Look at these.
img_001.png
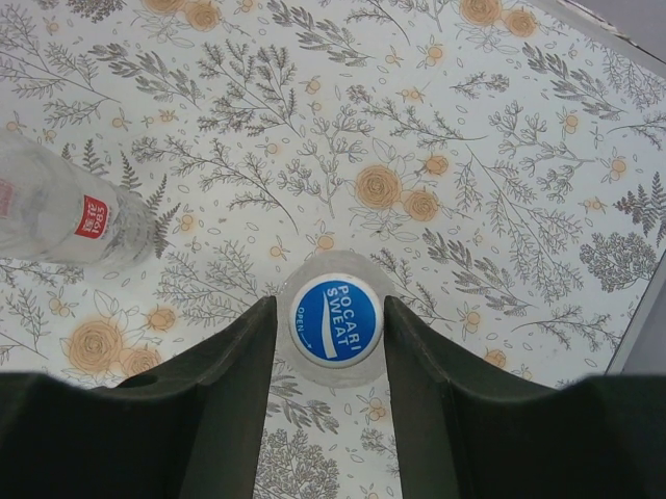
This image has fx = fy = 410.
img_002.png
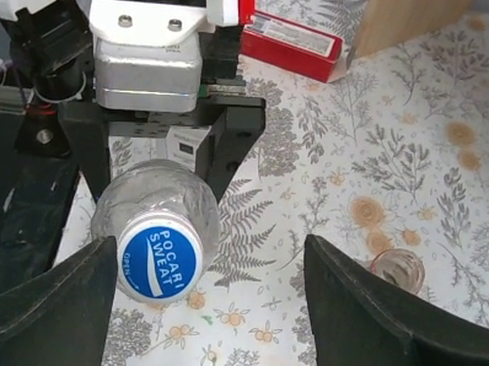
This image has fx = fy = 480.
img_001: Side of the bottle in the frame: left.
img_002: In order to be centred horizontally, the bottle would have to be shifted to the right.
